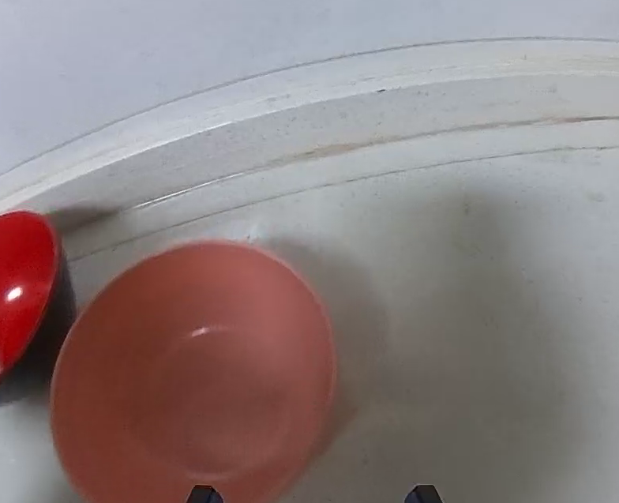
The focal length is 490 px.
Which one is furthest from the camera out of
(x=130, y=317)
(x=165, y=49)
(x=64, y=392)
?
(x=165, y=49)

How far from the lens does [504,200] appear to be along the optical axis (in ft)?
0.889

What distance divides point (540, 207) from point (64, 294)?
0.865 ft

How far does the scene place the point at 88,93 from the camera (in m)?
0.257

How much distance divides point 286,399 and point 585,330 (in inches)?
6.08

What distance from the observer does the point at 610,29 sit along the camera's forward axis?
0.851ft

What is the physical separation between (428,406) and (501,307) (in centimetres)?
6.5

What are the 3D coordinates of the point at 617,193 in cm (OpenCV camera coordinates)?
(19.2, -4.7, 26.5)

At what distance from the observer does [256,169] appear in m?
0.311

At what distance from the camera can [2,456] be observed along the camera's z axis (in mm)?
229

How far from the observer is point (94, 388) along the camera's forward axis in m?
0.202

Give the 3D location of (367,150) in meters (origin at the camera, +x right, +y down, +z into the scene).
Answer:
(0.036, -0.066, 0.308)

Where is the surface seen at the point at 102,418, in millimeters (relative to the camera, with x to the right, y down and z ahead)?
(-95, 72, 198)

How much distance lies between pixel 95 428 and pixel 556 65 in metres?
0.337

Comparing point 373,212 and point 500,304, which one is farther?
point 373,212

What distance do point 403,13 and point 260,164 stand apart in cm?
13.0

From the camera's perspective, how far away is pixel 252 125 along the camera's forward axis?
0.288m

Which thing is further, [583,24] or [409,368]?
[583,24]

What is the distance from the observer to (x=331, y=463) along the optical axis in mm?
202

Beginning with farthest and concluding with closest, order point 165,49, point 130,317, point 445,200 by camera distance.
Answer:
point 445,200 > point 165,49 > point 130,317

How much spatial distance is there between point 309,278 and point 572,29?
9.31 inches

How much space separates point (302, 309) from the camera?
199mm

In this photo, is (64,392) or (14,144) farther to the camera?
(14,144)
